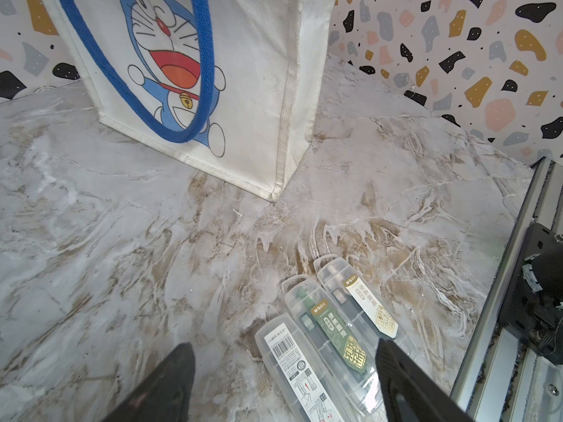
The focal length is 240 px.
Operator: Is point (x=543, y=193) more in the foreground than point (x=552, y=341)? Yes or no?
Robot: no
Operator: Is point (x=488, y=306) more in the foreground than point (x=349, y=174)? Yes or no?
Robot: yes
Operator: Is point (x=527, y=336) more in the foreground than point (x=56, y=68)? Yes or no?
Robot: yes
